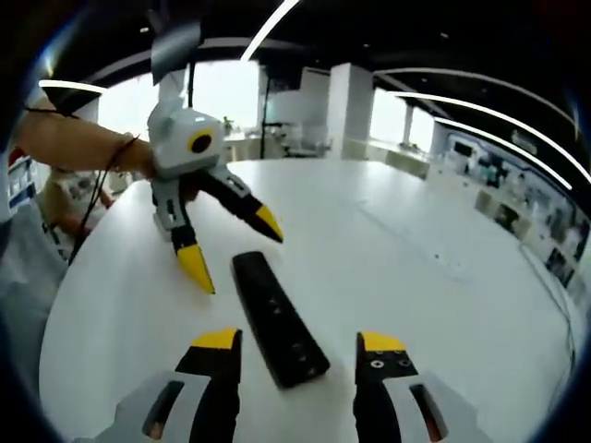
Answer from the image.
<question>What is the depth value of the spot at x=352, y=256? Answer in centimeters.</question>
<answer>Depth: 25 cm.</answer>
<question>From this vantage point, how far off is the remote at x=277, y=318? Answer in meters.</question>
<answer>Its depth is about 0.15 m.</answer>
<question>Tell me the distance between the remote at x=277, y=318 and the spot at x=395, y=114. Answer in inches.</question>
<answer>They're about 194 in apart.</answer>
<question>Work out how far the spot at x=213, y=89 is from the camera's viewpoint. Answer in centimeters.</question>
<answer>The spot at x=213, y=89 sits about 235 cm away.</answer>
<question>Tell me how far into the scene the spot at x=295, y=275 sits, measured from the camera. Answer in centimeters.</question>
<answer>Estimated at 22 cm.</answer>
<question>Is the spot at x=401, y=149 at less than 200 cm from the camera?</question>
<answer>no</answer>
